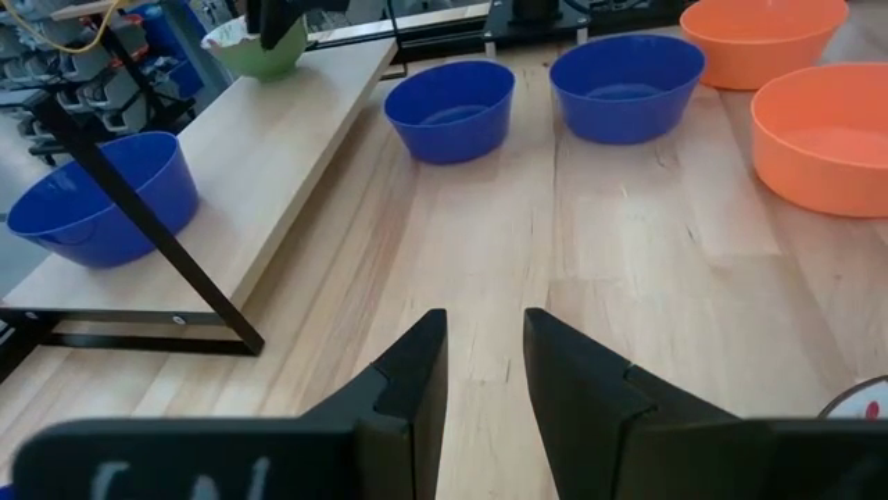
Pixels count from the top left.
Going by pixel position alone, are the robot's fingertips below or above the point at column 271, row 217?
below
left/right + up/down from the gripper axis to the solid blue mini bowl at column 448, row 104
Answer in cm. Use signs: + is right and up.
(-1.0, 4.4)
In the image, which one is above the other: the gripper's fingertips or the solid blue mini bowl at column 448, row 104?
the solid blue mini bowl at column 448, row 104
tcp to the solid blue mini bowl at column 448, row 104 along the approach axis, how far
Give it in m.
0.386
